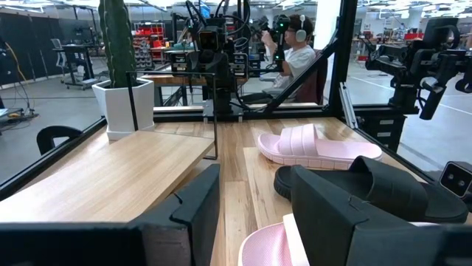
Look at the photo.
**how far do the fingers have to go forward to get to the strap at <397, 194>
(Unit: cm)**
17.8 cm

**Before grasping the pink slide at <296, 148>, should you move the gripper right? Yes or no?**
yes

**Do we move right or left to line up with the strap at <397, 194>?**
right

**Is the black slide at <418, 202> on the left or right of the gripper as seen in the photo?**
right

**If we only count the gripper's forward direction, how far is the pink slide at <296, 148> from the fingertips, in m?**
0.341 m

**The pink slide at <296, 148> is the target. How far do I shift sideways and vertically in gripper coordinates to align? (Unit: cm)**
right by 10.5 cm / down by 13.1 cm

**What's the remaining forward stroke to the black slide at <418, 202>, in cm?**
16.5 cm

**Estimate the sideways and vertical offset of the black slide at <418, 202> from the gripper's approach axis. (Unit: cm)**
right by 22.6 cm / down by 13.3 cm

